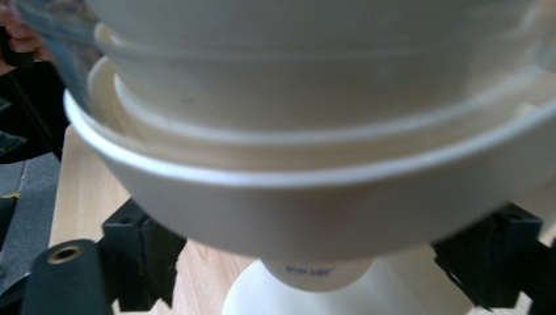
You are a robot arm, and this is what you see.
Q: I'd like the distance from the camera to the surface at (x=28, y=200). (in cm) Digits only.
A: 131.3
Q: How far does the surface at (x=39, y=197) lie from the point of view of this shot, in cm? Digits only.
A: 132.0
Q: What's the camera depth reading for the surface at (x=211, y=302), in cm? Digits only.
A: 20.1
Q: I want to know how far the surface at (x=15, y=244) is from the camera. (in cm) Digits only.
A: 113.4
